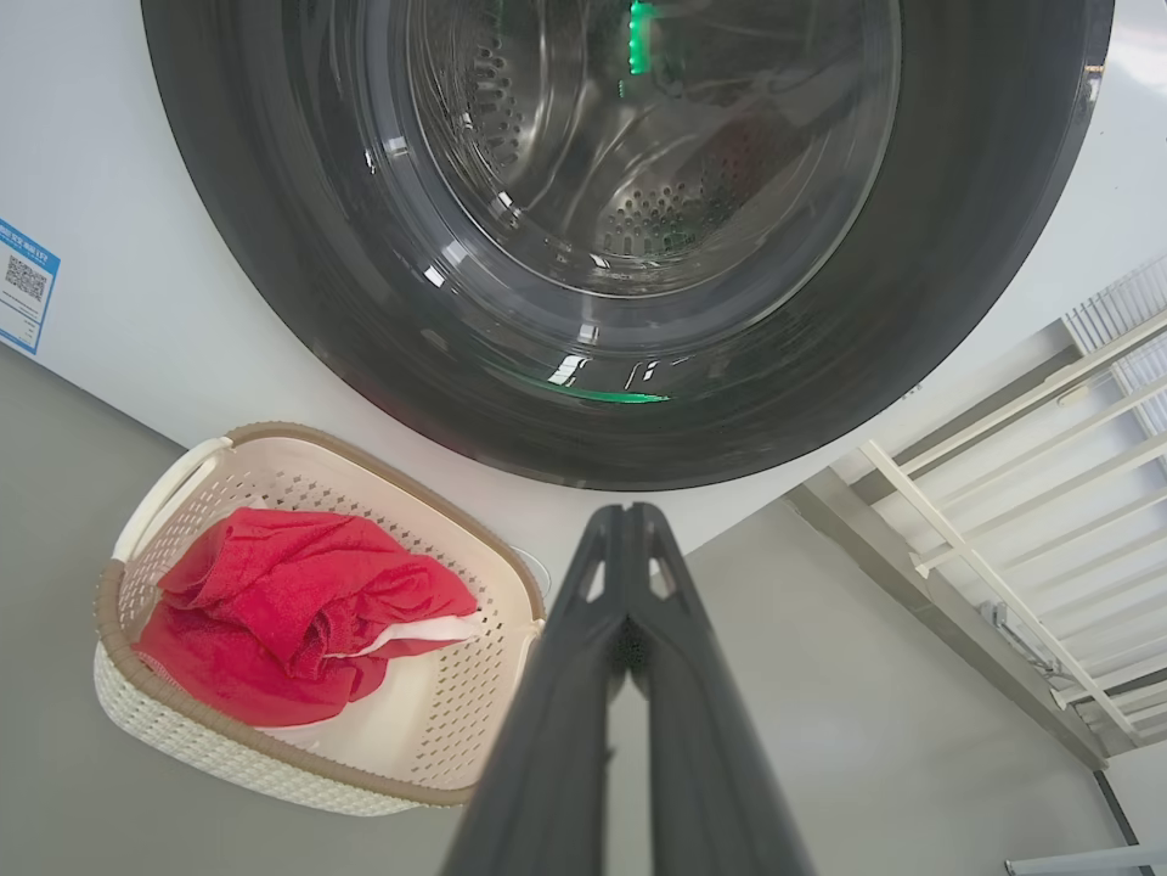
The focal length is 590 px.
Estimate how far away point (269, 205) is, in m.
0.36
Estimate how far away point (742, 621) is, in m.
1.12
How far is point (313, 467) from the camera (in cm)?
47.0
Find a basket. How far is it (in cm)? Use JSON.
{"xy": [314, 770], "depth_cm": 35.6}
